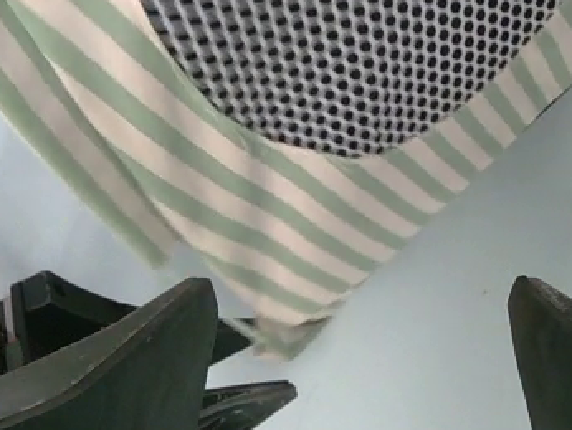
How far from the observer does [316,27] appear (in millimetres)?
234

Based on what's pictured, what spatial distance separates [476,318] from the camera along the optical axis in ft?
1.197

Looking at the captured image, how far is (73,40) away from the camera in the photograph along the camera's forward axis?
0.211 metres

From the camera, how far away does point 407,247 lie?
0.395 meters

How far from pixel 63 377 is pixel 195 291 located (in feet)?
0.161

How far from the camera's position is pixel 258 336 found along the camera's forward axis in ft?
1.157

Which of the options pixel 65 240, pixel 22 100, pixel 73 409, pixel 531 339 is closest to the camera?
pixel 73 409

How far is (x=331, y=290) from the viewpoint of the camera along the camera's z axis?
330mm

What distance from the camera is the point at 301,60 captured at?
240 millimetres

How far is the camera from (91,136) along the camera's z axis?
23.2cm

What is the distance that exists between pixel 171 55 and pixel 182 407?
0.132m

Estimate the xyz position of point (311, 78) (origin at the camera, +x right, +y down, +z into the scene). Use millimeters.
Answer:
(10, -52, 246)

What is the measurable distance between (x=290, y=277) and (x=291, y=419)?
0.151 m

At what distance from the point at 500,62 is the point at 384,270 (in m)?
0.167

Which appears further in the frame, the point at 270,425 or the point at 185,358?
the point at 270,425

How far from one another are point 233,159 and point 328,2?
7.0 centimetres

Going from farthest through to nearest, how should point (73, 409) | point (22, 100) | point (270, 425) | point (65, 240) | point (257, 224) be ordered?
1. point (65, 240)
2. point (270, 425)
3. point (257, 224)
4. point (22, 100)
5. point (73, 409)

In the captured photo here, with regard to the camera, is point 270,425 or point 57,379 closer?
point 57,379

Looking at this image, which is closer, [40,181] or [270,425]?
[270,425]

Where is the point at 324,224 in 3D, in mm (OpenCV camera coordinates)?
(18, 4, 296)

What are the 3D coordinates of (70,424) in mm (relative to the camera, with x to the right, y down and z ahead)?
(-26, 26, 82)

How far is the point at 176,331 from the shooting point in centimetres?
12.3

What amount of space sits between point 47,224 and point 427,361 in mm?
363
